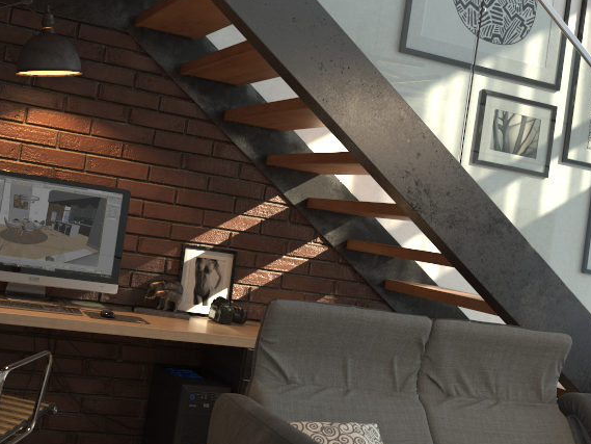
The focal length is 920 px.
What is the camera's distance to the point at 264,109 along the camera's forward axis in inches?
155

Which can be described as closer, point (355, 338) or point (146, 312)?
point (355, 338)

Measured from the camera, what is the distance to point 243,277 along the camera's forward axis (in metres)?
4.51

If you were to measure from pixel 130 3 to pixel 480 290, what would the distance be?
6.66ft

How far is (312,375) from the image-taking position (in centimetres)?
322

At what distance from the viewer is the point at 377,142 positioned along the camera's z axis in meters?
3.40

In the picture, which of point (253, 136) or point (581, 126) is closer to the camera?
point (581, 126)

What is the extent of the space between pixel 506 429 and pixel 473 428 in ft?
0.49

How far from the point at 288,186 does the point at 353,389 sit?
1.52 metres

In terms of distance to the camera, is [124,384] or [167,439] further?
[124,384]

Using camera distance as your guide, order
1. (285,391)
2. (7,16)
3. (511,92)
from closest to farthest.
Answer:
(285,391), (511,92), (7,16)

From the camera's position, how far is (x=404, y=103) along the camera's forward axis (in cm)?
344

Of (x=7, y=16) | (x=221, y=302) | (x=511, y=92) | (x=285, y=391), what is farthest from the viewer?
(x=221, y=302)

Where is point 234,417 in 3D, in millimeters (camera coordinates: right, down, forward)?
(-193, 611, 2939)

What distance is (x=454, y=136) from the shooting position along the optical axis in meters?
3.58

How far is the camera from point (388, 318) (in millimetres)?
3275

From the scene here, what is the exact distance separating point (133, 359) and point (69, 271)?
0.58m

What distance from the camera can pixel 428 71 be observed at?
3521 millimetres

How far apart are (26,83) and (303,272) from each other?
1.62m

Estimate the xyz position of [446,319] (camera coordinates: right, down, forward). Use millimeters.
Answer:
(548, 353, 3395)

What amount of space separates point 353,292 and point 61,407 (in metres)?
1.53

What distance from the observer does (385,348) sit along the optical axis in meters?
3.32

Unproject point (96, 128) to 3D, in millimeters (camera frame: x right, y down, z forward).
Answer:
(-911, -427, 4173)
